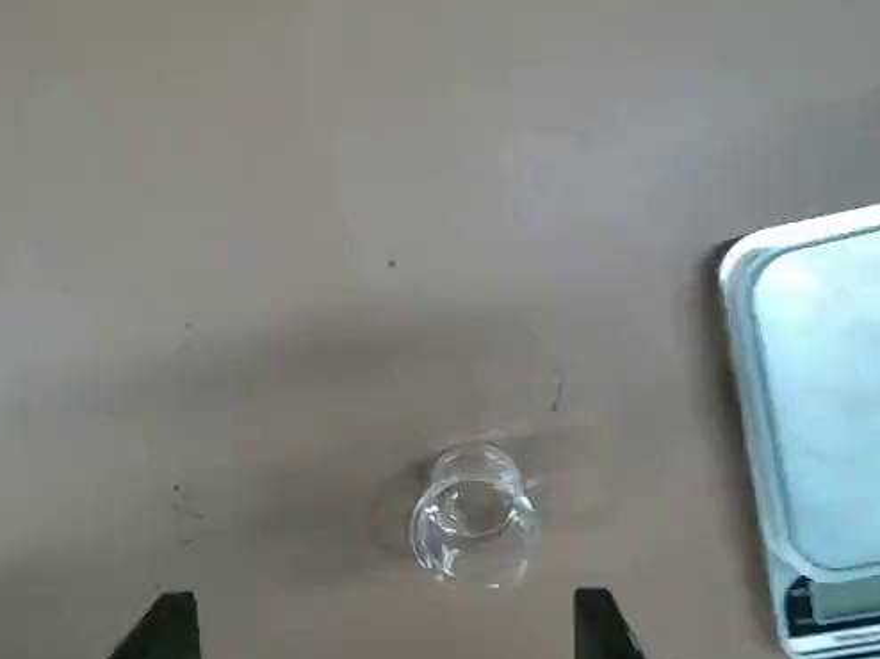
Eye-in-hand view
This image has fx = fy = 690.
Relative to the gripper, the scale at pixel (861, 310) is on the right.
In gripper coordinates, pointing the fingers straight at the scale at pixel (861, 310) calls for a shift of 18.3 cm right and 5.9 cm up.
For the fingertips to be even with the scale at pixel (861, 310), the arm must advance 13.0 cm.
